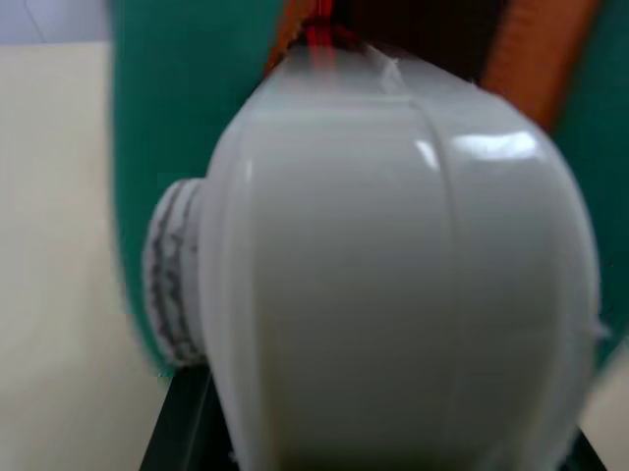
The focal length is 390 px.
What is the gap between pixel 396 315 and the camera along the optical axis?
0.201 ft

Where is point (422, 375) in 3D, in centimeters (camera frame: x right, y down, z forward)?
(1.7, 2.2, 6.3)

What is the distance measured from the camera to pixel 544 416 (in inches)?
2.67

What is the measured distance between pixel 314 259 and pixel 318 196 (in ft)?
0.034

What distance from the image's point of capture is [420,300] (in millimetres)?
62

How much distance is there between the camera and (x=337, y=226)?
63 millimetres

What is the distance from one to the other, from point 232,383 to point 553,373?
0.056 m

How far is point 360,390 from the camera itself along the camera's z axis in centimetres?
6.2

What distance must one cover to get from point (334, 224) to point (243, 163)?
0.062ft

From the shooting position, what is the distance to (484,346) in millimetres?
64

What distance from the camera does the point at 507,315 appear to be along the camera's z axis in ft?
0.216

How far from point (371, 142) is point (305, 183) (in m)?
0.016

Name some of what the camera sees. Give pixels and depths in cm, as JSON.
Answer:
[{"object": "white box", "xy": [393, 274], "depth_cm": 6.2}]

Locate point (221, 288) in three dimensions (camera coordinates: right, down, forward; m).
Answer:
(-0.015, 0.009, 0.064)

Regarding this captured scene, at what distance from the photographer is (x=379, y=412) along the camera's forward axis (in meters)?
0.063
